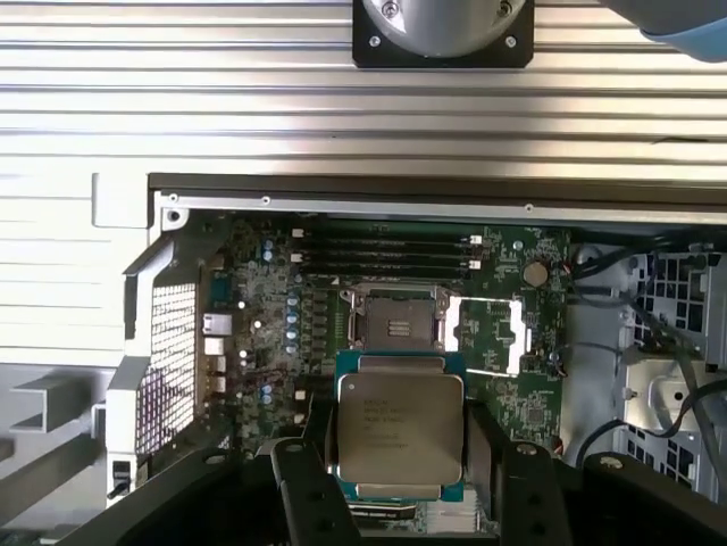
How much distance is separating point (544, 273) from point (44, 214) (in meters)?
0.458

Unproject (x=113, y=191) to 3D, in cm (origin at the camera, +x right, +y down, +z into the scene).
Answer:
(-13.5, -4.7, 23.9)

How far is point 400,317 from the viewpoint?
0.387 meters

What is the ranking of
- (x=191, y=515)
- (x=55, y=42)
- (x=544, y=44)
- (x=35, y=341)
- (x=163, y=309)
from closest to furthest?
(x=191, y=515) → (x=163, y=309) → (x=544, y=44) → (x=55, y=42) → (x=35, y=341)

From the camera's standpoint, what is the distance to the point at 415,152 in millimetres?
363

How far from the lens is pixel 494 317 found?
0.387 meters

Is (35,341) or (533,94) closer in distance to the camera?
(533,94)

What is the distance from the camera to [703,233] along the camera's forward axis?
338mm

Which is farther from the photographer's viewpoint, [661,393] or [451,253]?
[451,253]

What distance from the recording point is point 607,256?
39.8cm

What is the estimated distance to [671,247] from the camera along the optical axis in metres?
0.352

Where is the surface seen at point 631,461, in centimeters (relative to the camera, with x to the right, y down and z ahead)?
(6.6, 4.5, 11.0)

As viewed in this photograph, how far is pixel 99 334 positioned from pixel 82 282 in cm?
5.2

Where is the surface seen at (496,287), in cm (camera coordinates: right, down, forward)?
(11.4, 0.7, 38.6)

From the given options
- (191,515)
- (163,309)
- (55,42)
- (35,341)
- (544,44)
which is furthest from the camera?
(35,341)

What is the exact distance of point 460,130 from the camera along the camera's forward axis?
1.191ft

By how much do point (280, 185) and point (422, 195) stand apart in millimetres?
75

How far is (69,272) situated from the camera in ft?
1.375

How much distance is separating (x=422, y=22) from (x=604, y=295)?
27.7 cm

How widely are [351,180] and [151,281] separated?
12.9 cm

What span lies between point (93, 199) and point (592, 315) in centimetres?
39.3

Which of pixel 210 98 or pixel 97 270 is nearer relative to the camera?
pixel 210 98

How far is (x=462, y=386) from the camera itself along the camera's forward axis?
0.156 meters
